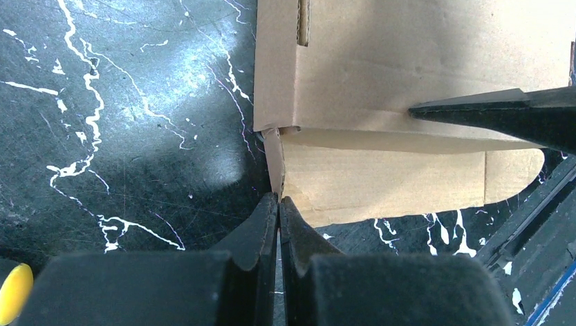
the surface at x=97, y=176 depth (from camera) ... 13.2 cm
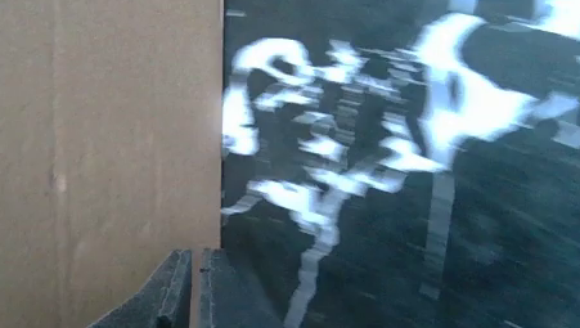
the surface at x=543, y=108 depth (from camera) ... 12.5 cm
